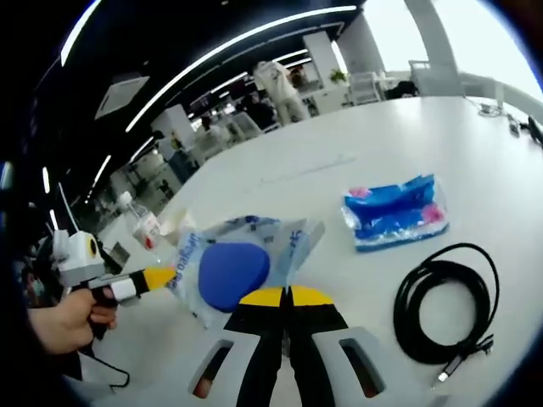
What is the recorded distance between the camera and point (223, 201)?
1.463 feet

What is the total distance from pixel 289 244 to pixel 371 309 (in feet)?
0.337

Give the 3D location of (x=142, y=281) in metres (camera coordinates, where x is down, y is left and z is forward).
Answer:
(0.089, 0.169, 0.155)

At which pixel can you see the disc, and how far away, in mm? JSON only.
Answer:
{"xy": [232, 273], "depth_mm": 154}

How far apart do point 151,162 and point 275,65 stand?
161.75 inches

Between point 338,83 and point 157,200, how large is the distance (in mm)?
4945

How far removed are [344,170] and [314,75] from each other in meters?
5.551

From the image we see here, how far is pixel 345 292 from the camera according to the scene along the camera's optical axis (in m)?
0.161

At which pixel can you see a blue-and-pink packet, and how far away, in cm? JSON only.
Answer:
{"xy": [396, 213], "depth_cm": 19.4}

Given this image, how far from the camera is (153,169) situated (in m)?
3.979

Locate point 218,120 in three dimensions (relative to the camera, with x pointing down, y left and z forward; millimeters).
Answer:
(-1663, 1225, 2992)

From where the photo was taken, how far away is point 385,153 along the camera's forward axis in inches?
12.90

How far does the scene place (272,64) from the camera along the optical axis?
1908 mm

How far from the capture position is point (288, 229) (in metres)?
0.147

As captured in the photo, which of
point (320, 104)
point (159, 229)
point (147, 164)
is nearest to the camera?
point (159, 229)

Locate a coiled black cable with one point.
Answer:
[443, 303]

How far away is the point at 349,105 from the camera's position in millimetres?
2545

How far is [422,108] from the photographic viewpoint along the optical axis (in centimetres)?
49.1

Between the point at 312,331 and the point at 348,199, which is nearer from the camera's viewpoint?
the point at 312,331

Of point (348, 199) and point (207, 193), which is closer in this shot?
point (348, 199)
